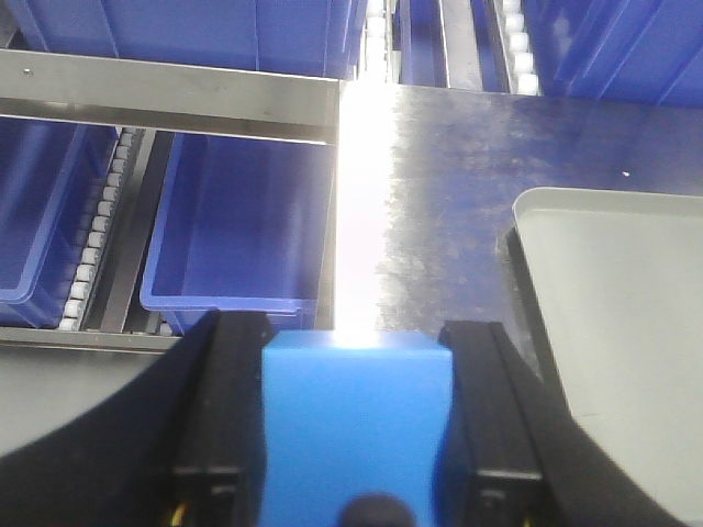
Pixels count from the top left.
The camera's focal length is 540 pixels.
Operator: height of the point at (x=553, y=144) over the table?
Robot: 0 mm
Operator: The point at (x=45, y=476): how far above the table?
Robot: 244 mm
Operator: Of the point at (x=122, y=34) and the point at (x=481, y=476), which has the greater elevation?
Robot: the point at (x=481, y=476)
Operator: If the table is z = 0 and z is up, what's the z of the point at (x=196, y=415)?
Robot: 231 mm
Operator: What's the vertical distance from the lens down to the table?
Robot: 313 mm
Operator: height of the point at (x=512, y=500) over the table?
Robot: 237 mm
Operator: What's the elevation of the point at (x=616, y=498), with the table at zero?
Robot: 245 mm
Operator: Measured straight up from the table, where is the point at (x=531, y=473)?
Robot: 240 mm
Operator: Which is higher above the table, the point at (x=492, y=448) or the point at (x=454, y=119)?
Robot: the point at (x=492, y=448)
